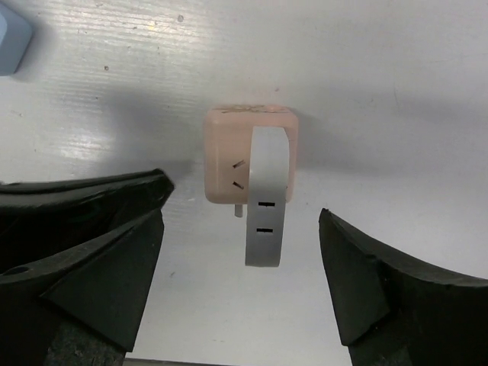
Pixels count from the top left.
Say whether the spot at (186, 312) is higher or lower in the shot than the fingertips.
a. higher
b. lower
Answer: b
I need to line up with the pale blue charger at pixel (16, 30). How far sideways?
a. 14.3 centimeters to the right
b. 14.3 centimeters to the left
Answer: b
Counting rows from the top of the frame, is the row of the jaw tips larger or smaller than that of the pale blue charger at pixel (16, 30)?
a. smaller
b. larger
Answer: b
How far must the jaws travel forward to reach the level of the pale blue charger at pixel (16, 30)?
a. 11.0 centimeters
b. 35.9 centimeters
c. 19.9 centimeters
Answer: a
